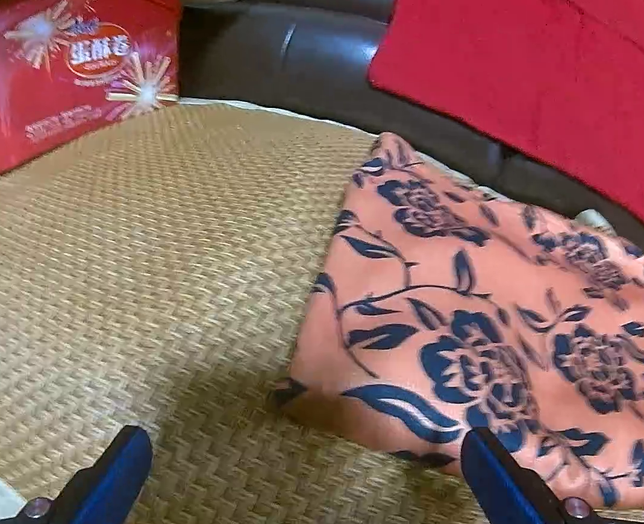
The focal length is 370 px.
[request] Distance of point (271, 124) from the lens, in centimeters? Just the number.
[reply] 40
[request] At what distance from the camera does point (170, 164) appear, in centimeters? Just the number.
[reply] 30
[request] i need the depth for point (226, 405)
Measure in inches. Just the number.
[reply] 6
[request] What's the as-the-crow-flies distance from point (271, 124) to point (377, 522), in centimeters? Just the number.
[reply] 39
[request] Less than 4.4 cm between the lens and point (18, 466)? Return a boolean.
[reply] false
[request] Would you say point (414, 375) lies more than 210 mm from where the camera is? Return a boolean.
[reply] false
